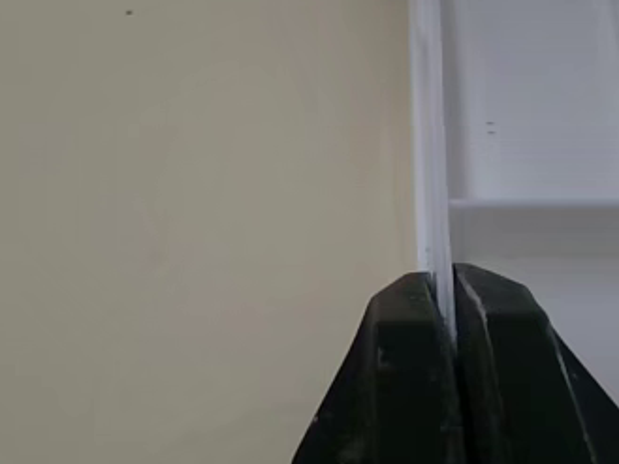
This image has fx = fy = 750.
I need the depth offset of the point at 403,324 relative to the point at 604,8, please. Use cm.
Roughly -6.2 cm.

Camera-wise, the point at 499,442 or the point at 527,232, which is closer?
The point at 499,442 is nearer the lens.

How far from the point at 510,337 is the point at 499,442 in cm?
It's about 1.3 cm.

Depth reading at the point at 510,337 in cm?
7.3 cm from the camera.

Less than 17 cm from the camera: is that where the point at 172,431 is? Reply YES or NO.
YES.

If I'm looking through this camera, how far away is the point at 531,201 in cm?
That's 11.6 cm.

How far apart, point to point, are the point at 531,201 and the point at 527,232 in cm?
Best guess: 0.5 cm.

